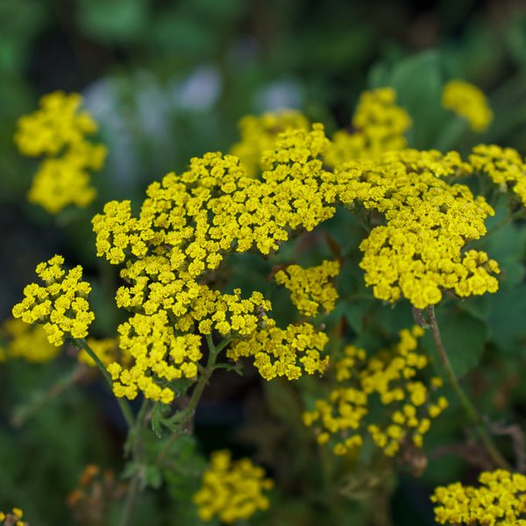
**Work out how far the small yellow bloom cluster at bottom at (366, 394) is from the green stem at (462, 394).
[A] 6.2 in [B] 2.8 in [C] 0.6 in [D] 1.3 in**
D

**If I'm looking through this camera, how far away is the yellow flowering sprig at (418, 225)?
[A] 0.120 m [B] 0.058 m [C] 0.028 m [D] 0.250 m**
D

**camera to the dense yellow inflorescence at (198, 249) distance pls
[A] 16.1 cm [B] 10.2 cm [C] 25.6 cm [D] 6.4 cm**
C

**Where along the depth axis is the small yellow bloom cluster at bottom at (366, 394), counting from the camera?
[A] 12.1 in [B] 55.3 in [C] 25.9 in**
A

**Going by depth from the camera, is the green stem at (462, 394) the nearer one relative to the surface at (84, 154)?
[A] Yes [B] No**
A

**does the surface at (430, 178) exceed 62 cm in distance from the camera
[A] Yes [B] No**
B

